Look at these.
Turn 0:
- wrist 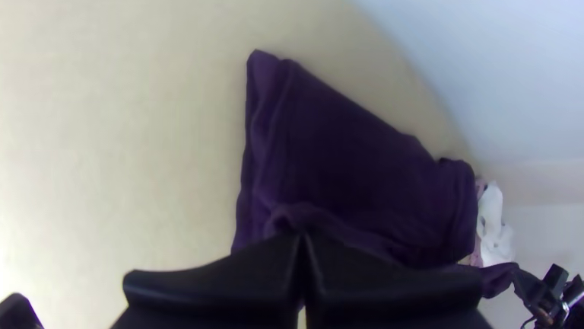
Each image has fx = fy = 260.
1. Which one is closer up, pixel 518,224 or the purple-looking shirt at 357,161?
The closer one is the purple-looking shirt at 357,161.
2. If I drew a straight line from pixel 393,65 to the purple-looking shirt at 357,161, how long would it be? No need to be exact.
About 212 millimetres, straight-line.
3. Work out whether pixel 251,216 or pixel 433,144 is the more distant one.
I'd go with pixel 433,144.
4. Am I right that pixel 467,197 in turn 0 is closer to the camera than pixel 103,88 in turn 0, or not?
no
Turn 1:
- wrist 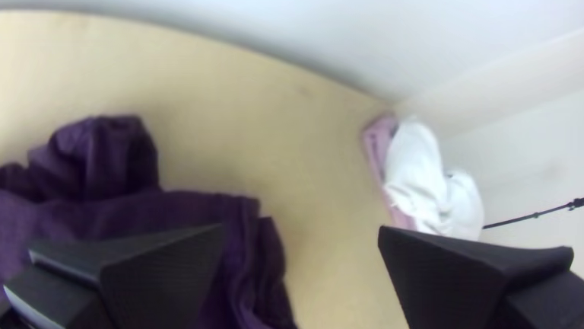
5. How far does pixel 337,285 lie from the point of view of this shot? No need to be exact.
Depth: 299 millimetres.
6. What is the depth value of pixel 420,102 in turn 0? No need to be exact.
Maybe 408 millimetres.
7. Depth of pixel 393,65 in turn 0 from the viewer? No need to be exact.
358 millimetres from the camera.
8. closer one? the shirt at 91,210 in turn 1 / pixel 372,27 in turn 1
The shirt at 91,210 in turn 1 is nearer.
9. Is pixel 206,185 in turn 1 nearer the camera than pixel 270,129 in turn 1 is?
yes
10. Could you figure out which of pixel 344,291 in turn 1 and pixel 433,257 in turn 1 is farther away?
I'd go with pixel 344,291 in turn 1.
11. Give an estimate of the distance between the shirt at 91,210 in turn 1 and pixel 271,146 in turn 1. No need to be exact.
Approximately 198 millimetres.
